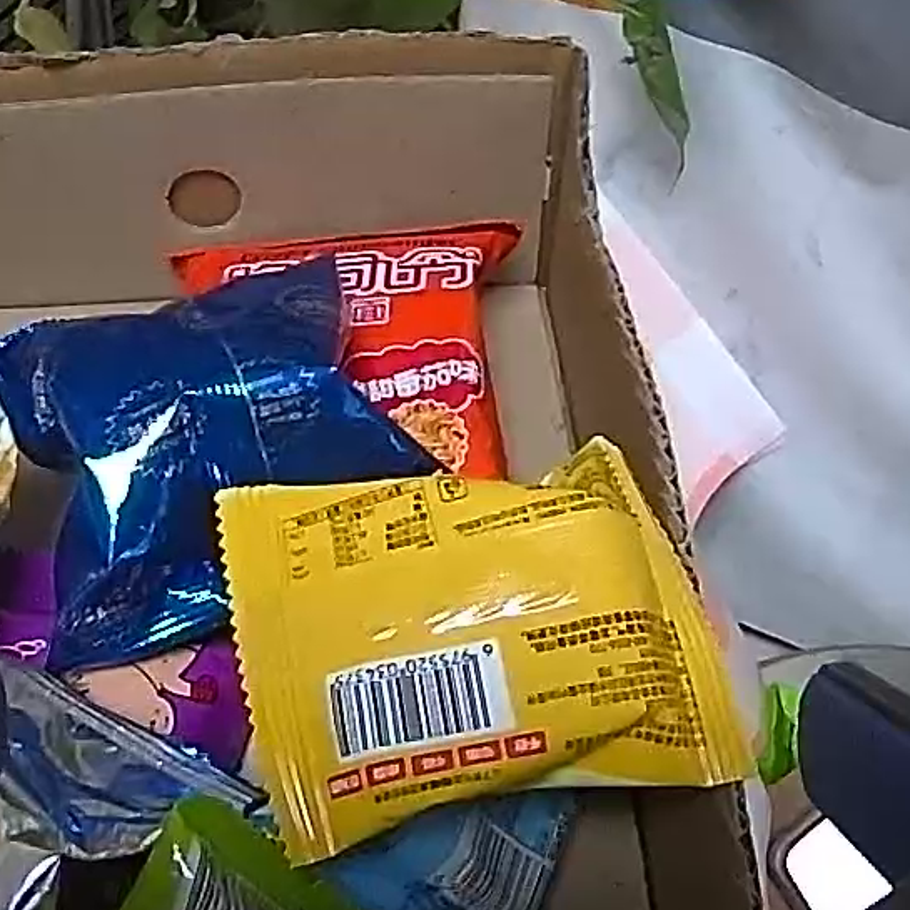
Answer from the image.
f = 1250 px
Is the small yellow packet near column 441, row 640 more than 6 cm in width? Yes or no?
yes
What's nearer the camera in this picture, the small yellow packet near column 441, row 640 or the cardboard box near column 15, row 189?
the small yellow packet
What's the depth to the blue foil snack bag near column 191, row 399?
22.8 cm
